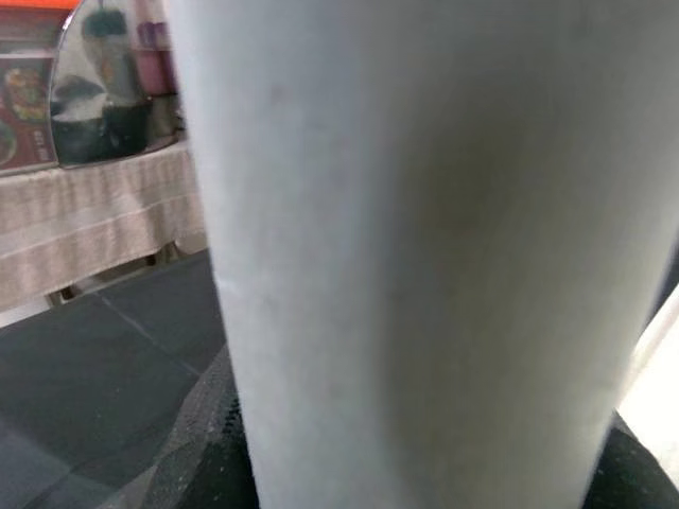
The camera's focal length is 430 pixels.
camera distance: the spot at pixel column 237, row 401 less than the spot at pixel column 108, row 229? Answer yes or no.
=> yes
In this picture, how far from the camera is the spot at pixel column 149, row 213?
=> approximately 88cm
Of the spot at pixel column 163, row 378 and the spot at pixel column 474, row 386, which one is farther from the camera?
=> the spot at pixel column 163, row 378
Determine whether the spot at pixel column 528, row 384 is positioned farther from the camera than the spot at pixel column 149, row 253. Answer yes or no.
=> no
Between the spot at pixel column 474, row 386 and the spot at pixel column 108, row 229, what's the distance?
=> approximately 92cm
